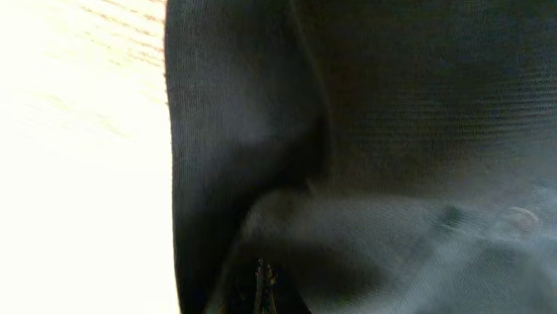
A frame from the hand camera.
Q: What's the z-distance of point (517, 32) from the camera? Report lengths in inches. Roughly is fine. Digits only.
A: 4
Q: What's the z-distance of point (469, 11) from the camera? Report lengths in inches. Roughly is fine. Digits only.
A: 4
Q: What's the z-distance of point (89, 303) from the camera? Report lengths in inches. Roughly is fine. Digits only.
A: 9
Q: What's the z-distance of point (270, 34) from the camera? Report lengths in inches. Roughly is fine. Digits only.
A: 4
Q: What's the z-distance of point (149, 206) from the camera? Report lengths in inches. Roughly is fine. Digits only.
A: 6
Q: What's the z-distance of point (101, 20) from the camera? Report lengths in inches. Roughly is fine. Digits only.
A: 4
